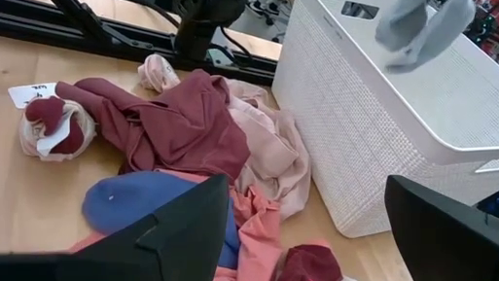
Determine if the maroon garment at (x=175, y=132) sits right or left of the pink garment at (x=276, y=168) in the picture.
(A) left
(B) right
A
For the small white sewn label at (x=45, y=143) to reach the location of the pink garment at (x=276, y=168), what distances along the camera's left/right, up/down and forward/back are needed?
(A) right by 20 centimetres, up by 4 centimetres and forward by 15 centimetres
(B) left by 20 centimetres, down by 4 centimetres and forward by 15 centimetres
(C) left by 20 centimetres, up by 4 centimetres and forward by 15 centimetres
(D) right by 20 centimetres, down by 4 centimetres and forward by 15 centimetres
D
